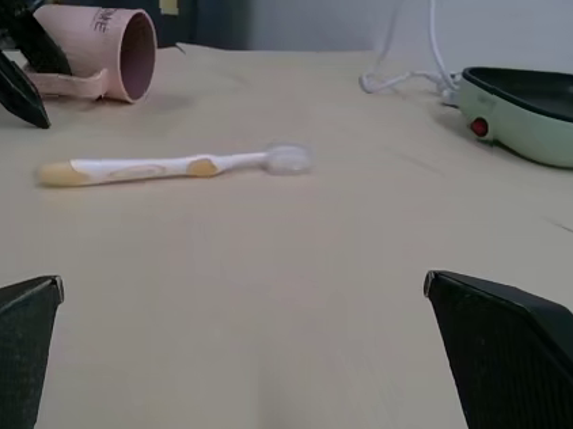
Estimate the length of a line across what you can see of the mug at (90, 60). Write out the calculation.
True size ≈ 8.0 cm
Endpoints: (88, 99), (94, 7)
Apparent size = √((94 - 88)² + (99 - 7)²) = 92 px
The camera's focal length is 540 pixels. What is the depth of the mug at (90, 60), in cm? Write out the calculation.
Depth = focal length · true size / apparent size = 540 · 8.0 / 92 = 47.0 cm
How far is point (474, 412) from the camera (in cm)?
8.5
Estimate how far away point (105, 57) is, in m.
0.439
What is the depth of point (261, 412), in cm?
17.8
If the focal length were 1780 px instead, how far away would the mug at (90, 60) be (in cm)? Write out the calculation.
Depth = focal length · true size / apparent size = 1780 · 8.0 / 92 = 154.8 cm
